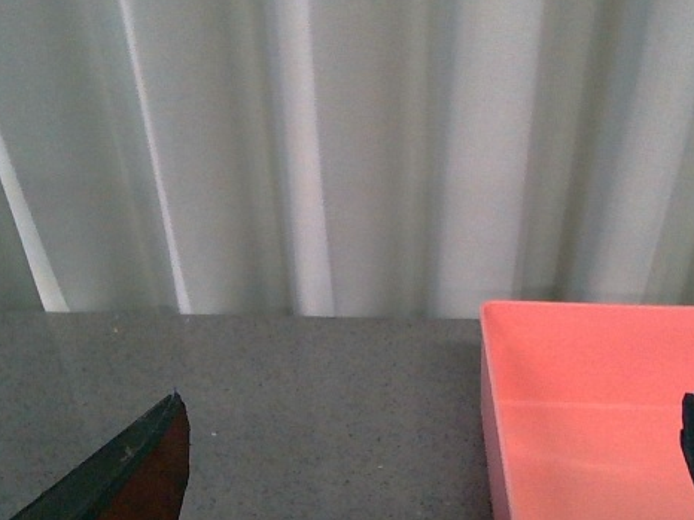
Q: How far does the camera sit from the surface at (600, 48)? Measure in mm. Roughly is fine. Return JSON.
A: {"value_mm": 537}
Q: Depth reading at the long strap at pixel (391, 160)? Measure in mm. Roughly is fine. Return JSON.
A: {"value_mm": null}
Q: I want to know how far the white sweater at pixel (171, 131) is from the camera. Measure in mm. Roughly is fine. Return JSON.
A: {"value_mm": null}
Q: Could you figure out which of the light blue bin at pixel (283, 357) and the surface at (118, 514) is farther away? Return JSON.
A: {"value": null}
